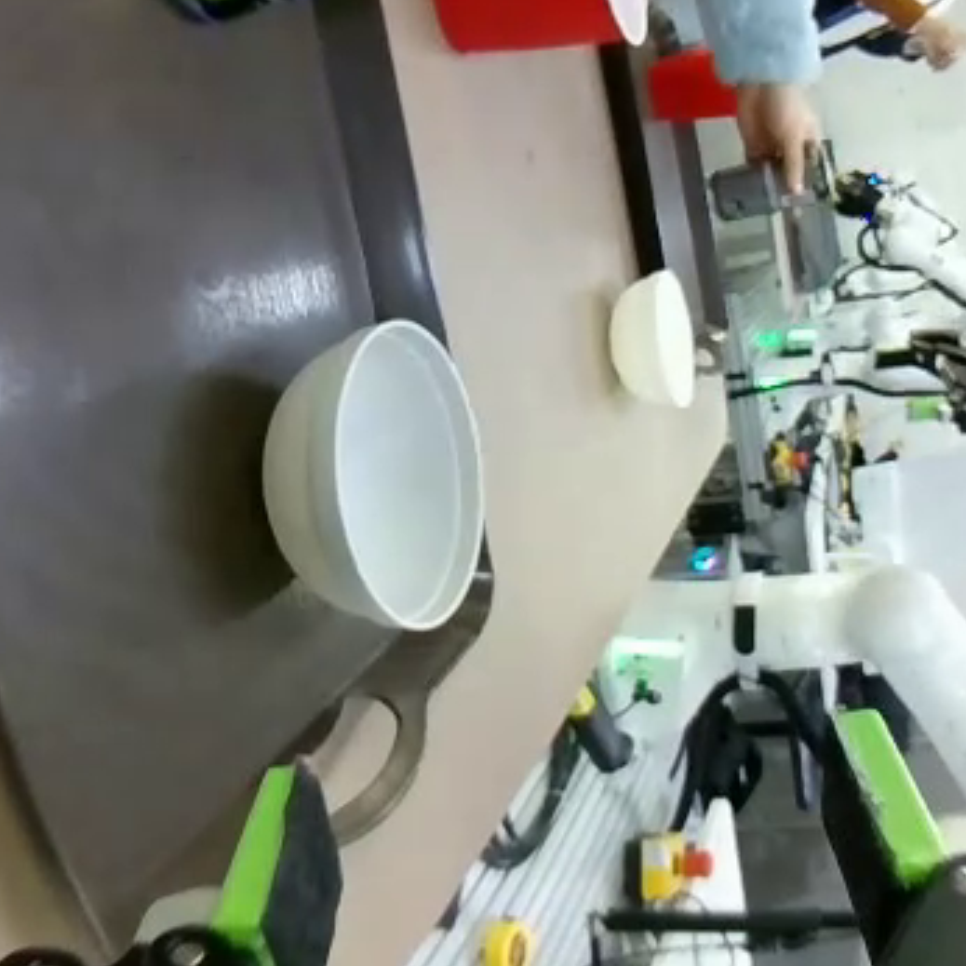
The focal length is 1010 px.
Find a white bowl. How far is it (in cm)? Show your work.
Position in the image: (651, 319)
Opposite edges: (651, 275), (651, 400)
Size in pixels = 400 - 275 = 125 px
True size ≈ 9.9 cm
Depth = focal length * true size / size in pixels = 1010 * 9.9 / 125 = 80.0 cm
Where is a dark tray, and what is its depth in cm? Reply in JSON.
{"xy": [135, 207], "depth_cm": 30.8}
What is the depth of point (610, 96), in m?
0.922
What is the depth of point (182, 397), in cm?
32.1
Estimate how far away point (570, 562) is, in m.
0.678
